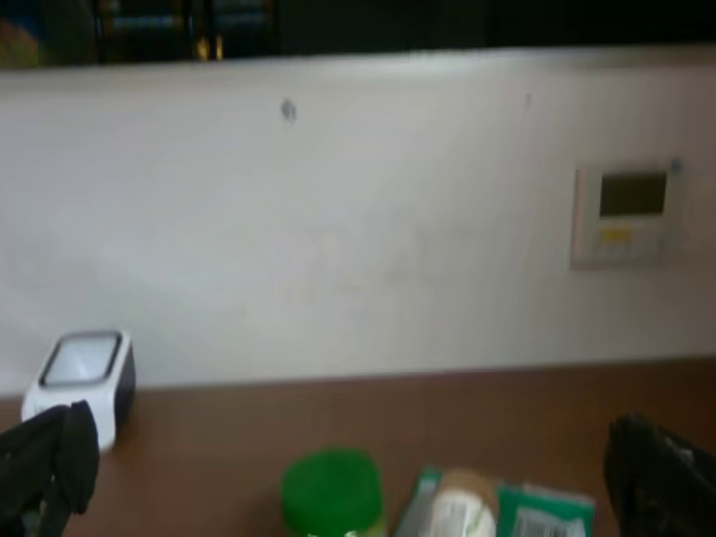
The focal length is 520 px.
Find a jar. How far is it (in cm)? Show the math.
Position in the image: (333, 504)
Endpoints: (282, 492), (380, 492)
Apparent span = 380 - 282 = 98 px
Physical span ≈ 6.1 cm
Depth = focal length × physical span / apparent span = 520 × 6.1 / 98 = 32.4 cm
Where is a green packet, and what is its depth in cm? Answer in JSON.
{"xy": [544, 512], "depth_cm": 39.5}
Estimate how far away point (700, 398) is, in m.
0.570
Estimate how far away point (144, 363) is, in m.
0.647
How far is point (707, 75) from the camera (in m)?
0.594
